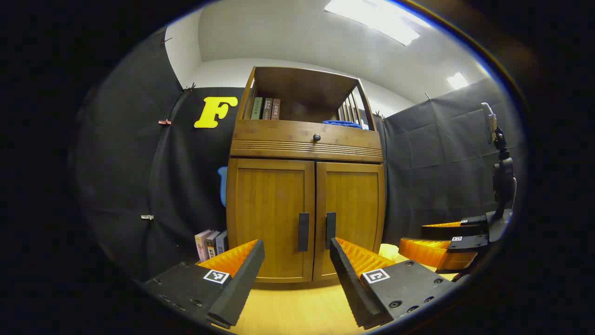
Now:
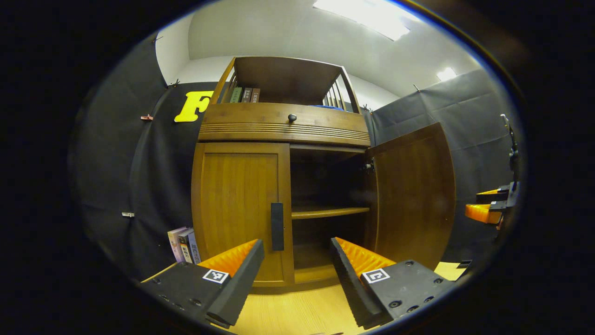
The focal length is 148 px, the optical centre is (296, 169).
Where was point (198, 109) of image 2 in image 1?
[217, 115]
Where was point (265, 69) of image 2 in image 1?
[284, 80]
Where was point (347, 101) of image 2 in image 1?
[361, 109]
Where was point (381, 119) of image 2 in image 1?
[393, 127]
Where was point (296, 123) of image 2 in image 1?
[320, 142]
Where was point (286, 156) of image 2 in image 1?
[311, 172]
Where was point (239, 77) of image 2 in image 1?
[259, 86]
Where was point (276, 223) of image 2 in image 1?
[303, 229]
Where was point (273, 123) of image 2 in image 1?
[300, 142]
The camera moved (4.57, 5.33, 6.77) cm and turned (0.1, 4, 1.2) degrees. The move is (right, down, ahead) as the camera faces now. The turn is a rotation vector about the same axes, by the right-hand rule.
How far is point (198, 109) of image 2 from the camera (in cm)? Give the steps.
Match in image 1: (217, 115)
Lens distortion: too large to triangulate
Depth by eye ≈ 79.7 cm
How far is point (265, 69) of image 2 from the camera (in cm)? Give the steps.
Match in image 1: (284, 80)
Lens distortion: too large to triangulate
Depth by eye ≈ 64.5 cm
